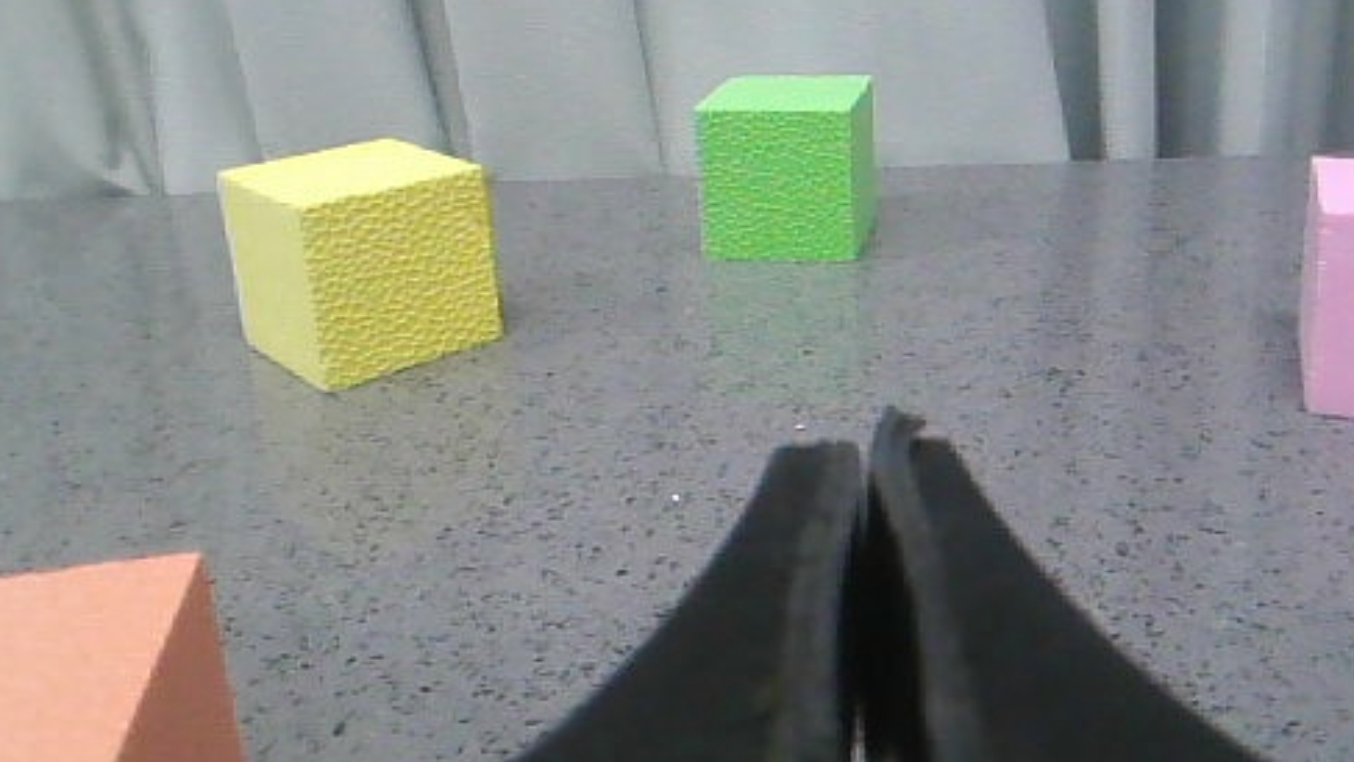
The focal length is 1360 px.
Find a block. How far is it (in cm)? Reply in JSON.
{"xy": [362, 246], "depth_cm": 41.8}
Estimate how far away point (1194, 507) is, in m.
0.34
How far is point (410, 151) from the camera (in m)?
0.46
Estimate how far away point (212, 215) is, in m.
0.62
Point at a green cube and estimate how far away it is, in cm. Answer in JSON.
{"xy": [788, 165], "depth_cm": 51.0}
